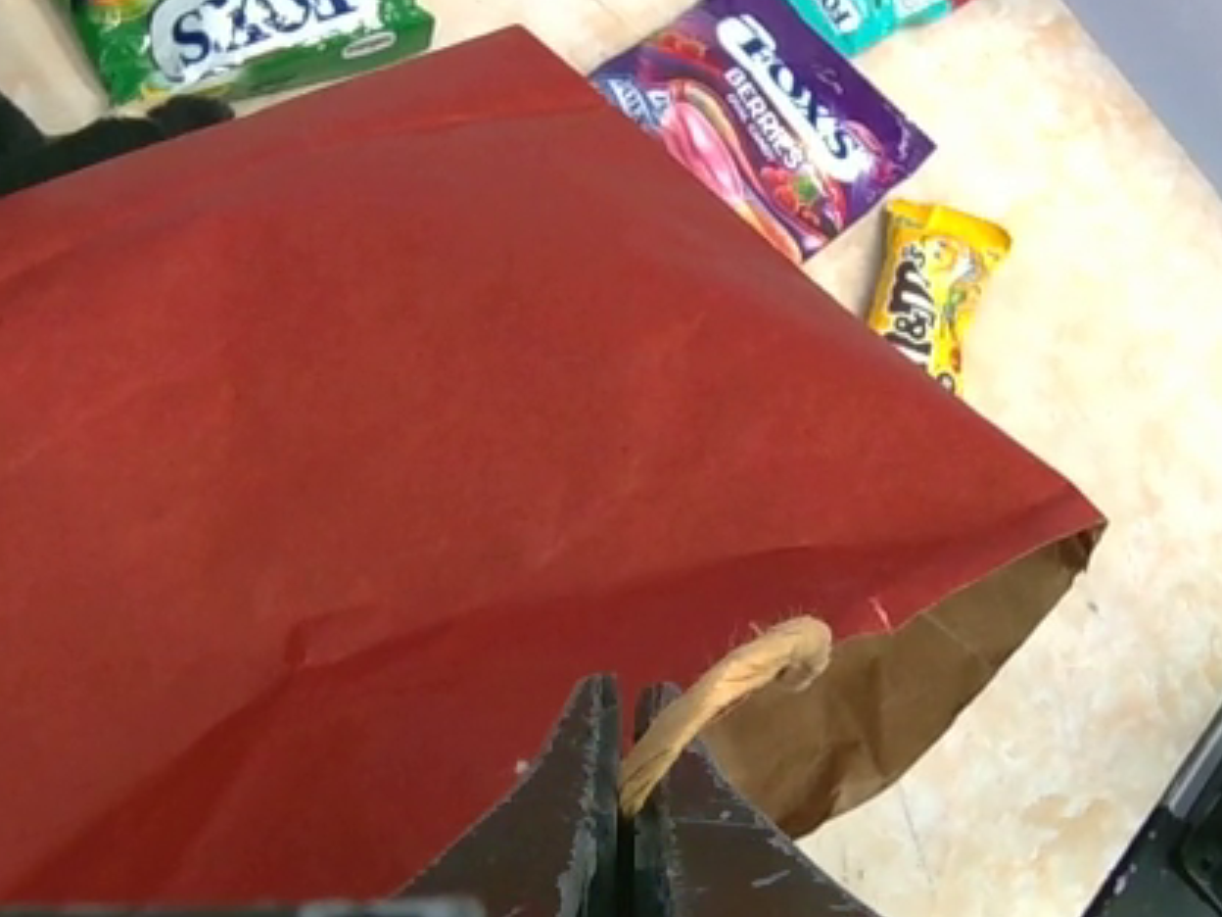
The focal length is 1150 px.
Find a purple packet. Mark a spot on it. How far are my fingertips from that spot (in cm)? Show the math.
Where the fingertips would meet: at (633, 714), depth ≈ 14.9 cm
Purple packet: at (750, 101), depth ≈ 52.8 cm
Ahead = object depth - fingertip depth = 52.8 - 14.9 = 37.9 cm
Right of the fingertips ≈ 5.6 cm
Down from the fingertips ≈ -23.4 cm
Straight-line distance = sqrt(ahead^2 + right^2 + down^2) = sqrt(37.9^2 + 5.6^2 + (-23.4)^2) = 44.9 cm
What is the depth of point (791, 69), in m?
0.55
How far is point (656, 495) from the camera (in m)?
0.24
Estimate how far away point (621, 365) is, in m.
0.26
